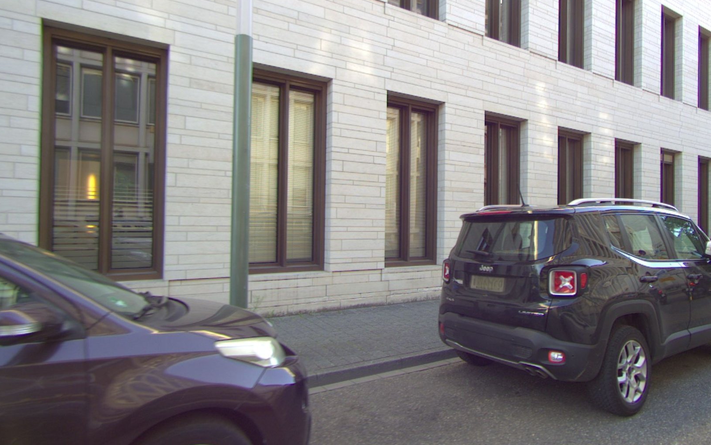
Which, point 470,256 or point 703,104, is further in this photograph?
point 703,104

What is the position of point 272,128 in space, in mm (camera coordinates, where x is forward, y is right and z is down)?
(6973, -1319, -1445)

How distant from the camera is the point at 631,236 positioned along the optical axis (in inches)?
141

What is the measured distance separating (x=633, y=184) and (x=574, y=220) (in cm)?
1048

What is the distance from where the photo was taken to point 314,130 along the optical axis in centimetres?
724

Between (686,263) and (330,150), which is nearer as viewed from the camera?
(686,263)

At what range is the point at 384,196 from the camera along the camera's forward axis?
26.2 feet

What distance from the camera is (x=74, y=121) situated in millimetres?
9978

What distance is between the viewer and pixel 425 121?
8.44m

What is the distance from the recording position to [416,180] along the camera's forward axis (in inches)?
329

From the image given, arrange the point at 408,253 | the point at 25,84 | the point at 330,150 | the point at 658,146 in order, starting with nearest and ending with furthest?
the point at 25,84
the point at 330,150
the point at 408,253
the point at 658,146

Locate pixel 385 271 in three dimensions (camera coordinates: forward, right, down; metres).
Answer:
(7.54, 0.53, 0.82)

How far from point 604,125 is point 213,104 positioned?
977 cm

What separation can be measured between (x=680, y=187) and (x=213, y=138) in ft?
45.5

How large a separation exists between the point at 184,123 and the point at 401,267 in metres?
4.13

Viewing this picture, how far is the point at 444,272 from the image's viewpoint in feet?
14.9

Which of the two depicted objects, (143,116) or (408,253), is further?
(143,116)

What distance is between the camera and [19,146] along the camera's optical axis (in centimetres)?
510

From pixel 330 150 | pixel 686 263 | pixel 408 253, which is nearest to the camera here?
pixel 686 263

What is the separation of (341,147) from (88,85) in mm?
5565

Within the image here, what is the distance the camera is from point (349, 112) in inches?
281

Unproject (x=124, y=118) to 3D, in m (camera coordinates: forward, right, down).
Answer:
(10.44, -5.39, -2.34)

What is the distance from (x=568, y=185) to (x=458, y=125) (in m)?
4.50
